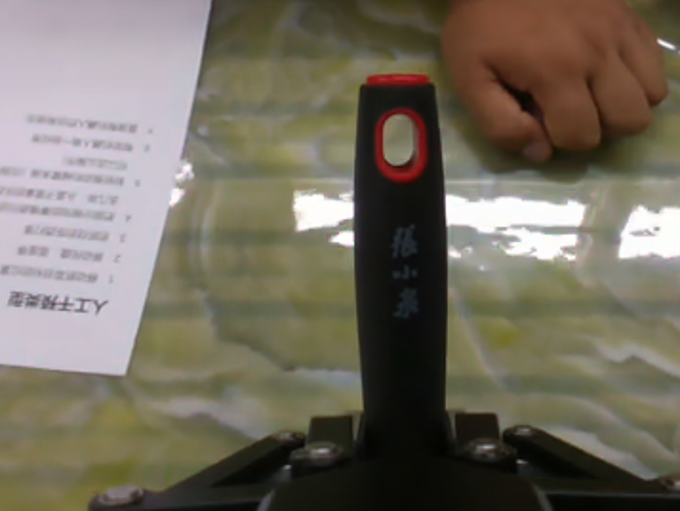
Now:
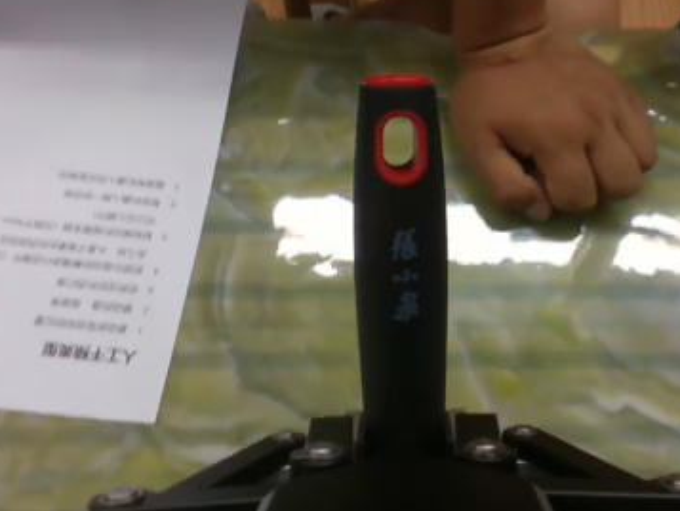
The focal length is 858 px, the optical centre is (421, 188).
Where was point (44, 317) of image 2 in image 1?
[10, 266]
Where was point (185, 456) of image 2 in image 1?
[157, 409]
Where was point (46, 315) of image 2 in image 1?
[12, 264]
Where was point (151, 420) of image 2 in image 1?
[121, 372]
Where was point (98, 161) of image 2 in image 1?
[68, 104]
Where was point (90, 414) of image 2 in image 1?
[57, 368]
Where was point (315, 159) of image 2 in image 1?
[299, 100]
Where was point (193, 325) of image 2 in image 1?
[167, 273]
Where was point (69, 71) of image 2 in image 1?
[39, 11]
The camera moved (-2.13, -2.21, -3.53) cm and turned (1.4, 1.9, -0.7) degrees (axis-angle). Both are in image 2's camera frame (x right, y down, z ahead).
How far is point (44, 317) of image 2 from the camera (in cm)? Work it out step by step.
Same point in image 1: (10, 266)
Lens distortion: small
Corrected for the turn = (10, 266) rotated by (-1.4, -1.9, 0.7) degrees = (-28, 283)
Shift in x = -28 − 44 = -72 px
Pixels from centre = -28 − 421 = -449 px
Depth = (focal length × move right − pixels from centre × move ahead) / shift = (858 × (-2.13) − (-449) × (-3.53)) / (-72) = (-1827.54 − 1584.97) / (-72) = -3412.51 / (-72) = 47.4 cm
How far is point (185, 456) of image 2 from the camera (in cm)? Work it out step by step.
Same point in image 1: (157, 409)
Lens distortion: small
Corrected for the turn = (157, 409) rotated by (-1.4, -1.9, 0.7) degrees = (121, 431)
Shift in x = 121 − 185 = -64 px
Pixels from centre = 121 − 421 = -300 px
Depth = (focal length × move right − pixels from centre × move ahead) / shift = (858 × (-2.13) − (-300) × (-3.53)) / (-64) = (-1827.54 − 1059) / (-64) = -2886.54 / (-64) = 45.1 cm
